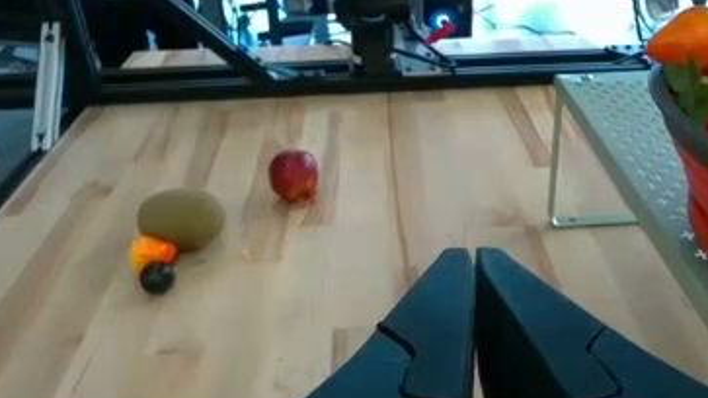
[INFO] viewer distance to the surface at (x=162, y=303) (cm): 50.1
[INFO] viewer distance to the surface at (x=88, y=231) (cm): 58.6
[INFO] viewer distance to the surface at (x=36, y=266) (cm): 55.1
